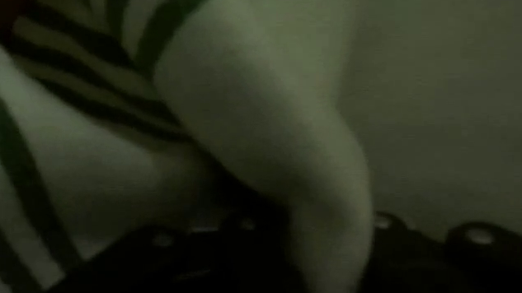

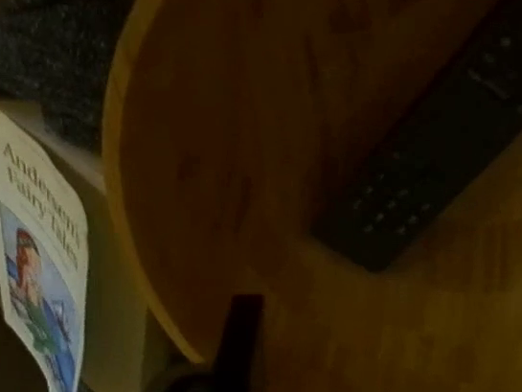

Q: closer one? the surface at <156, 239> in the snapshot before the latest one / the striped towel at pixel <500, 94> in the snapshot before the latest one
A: the surface at <156, 239> in the snapshot before the latest one
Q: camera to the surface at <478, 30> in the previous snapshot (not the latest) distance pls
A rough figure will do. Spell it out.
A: fourteen centimetres
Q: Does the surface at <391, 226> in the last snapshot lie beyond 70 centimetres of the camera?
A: no
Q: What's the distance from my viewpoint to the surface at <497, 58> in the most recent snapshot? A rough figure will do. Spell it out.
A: twenty-eight centimetres
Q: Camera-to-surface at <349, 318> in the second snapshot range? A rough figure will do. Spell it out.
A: thirty-seven centimetres
